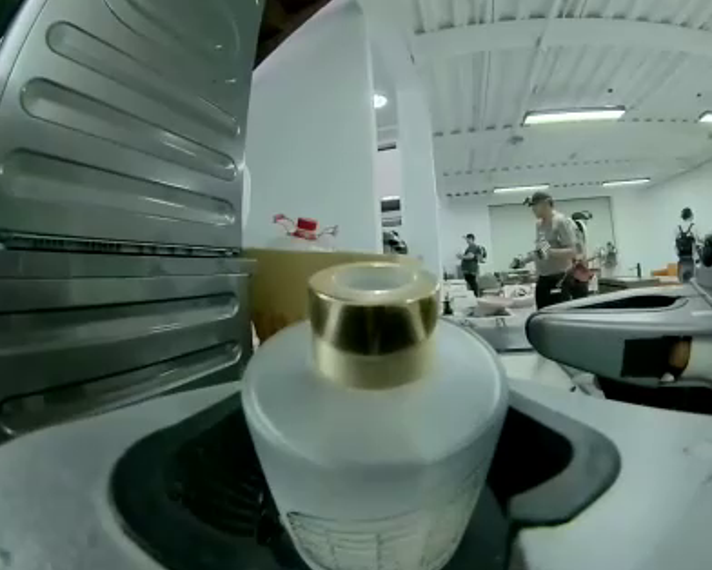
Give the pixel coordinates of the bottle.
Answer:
(367, 425)

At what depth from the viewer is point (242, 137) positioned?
0.501m

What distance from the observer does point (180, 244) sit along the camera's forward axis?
0.399 m

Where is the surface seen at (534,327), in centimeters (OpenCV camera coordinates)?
(9.9, 2.6, 13.7)

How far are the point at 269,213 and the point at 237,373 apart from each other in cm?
105.9

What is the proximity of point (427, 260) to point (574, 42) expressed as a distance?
2026mm

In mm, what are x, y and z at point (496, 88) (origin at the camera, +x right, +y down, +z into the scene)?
(1430, -1970, 2147)

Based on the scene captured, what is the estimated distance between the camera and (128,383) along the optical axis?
0.316 meters

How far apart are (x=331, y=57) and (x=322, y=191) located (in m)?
0.818

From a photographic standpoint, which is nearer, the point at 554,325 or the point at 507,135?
the point at 554,325

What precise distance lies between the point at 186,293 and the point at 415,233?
1794mm

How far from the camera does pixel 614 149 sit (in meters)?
3.073

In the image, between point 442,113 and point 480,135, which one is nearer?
point 442,113

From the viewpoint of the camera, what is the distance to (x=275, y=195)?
4.511ft

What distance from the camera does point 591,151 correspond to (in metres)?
3.266

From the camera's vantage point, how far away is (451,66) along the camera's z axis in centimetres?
189.7

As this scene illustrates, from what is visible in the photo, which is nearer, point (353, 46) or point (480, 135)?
point (353, 46)

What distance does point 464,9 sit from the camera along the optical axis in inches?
49.33
